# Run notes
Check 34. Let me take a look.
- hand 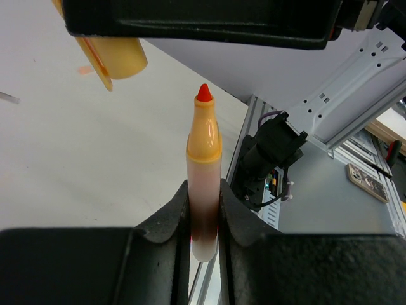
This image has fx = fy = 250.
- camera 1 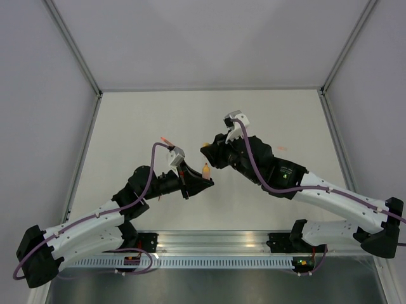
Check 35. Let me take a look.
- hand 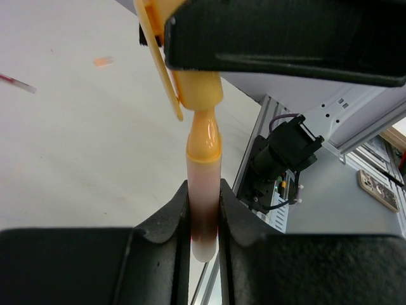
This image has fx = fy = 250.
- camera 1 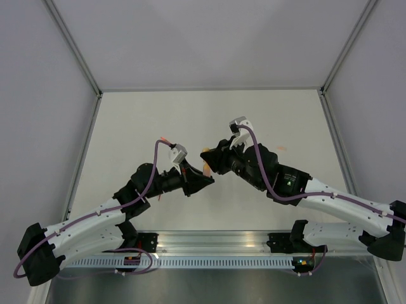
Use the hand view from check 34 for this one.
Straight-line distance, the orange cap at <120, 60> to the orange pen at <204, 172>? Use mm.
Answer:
Around 49 mm
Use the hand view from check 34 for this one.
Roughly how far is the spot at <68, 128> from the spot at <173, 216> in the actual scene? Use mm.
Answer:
Around 378 mm
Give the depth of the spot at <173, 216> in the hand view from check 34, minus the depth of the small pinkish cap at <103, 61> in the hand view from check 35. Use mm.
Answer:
-406 mm
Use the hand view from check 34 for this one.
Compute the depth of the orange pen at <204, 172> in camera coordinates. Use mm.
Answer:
Around 98 mm
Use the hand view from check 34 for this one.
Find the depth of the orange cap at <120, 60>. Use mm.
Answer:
Around 78 mm
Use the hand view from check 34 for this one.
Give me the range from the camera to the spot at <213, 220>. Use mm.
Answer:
Around 120 mm
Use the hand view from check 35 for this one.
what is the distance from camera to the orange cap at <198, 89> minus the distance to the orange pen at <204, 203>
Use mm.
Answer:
Around -36 mm
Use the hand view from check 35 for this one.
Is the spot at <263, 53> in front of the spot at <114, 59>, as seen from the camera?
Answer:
Yes
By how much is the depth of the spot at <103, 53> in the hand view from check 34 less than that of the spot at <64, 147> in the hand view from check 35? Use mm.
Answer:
285 mm
